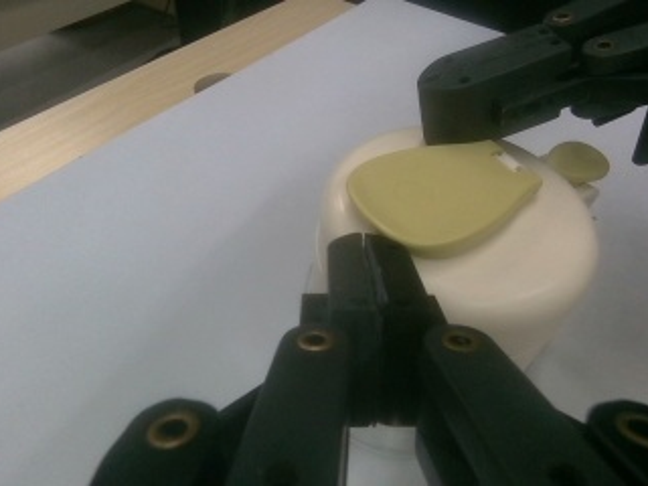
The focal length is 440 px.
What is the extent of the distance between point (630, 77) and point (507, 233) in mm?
51

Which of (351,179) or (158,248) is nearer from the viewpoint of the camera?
(351,179)

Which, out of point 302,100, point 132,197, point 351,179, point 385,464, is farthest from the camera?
point 302,100

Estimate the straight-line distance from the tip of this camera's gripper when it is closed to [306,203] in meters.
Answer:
0.174

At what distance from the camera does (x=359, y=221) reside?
101 mm

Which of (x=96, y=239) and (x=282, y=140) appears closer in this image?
(x=96, y=239)

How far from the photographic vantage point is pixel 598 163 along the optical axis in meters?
0.145

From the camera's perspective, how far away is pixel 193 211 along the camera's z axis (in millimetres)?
273

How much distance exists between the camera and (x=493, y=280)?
4.17 inches

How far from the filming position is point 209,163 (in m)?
0.304

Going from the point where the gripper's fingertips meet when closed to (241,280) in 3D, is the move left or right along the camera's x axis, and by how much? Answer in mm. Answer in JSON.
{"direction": "left", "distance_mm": 54}

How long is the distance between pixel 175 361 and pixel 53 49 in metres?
1.884

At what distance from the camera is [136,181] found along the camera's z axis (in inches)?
11.30

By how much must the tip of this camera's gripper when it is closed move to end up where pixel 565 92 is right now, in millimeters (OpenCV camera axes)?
(57, -48, 5)

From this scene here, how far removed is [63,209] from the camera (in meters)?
0.267

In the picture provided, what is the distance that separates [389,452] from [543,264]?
118 millimetres

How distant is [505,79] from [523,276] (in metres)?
0.053

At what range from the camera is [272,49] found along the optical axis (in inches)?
18.10

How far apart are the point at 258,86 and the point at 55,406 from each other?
0.280 meters

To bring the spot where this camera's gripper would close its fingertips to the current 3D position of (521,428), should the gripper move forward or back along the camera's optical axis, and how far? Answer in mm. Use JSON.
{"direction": "back", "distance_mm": 61}

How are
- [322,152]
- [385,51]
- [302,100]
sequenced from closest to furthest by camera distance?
[322,152] → [302,100] → [385,51]

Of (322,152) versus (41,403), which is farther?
(322,152)

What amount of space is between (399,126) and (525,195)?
240mm

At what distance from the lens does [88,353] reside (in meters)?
0.209

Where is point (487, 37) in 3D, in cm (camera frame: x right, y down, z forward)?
(16.9, -21.4, 45.6)

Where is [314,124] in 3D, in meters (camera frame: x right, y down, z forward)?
(-0.007, -0.092, 0.341)

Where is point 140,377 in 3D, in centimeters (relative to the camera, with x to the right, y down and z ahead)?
(-8.5, 6.3, 20.3)
